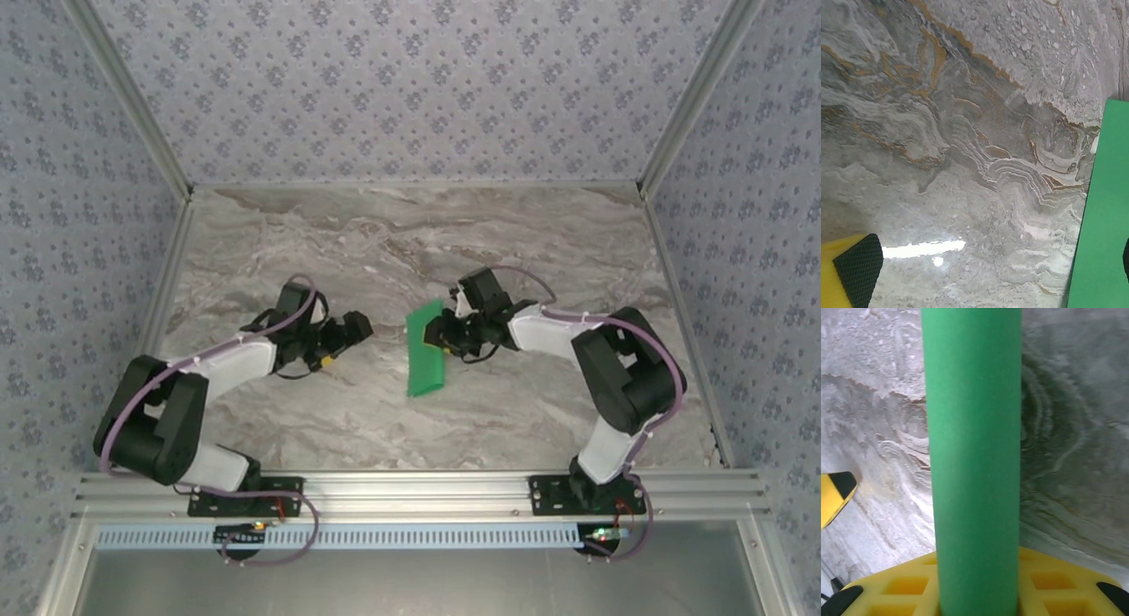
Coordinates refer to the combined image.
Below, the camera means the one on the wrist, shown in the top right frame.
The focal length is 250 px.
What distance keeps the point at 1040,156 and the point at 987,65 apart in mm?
61

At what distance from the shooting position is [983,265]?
13.8cm

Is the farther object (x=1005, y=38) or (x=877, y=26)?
(x=1005, y=38)

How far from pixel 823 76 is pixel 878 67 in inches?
0.69

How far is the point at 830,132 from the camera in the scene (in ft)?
0.293

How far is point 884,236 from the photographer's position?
10.6cm

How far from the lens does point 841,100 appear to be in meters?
0.089

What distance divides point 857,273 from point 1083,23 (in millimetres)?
168

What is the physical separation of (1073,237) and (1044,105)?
10.5cm

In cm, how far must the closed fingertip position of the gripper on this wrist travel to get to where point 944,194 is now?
3.8

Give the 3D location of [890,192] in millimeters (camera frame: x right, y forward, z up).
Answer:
(-33, 104, -15)

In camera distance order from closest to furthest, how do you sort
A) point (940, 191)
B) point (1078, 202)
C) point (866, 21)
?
1. point (866, 21)
2. point (940, 191)
3. point (1078, 202)

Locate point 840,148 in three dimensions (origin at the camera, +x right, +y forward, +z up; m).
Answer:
(-0.046, 0.092, 0.002)

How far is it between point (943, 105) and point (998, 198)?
2.27 inches

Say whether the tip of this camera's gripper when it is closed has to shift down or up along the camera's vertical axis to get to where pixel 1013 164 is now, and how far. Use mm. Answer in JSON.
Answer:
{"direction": "up", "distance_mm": 29}

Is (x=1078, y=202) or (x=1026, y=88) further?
(x=1078, y=202)

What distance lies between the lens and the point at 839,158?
0.092 metres

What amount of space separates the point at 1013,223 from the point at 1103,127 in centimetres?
9.7

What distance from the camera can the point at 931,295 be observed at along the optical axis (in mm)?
123

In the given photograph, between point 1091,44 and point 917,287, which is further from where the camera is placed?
point 1091,44

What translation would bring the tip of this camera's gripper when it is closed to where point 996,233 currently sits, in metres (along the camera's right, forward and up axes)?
(0.002, 0.047, -0.009)

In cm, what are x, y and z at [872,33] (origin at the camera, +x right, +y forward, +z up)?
(-3.5, 9.0, 4.2)

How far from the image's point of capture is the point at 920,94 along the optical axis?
0.337 ft

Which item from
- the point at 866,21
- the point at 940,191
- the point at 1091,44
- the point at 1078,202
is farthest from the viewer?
the point at 1078,202

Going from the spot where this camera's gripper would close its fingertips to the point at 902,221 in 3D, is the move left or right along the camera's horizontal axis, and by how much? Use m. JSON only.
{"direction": "left", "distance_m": 0.040}

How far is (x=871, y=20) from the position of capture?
3.50 inches

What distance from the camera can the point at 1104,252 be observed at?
0.618 ft
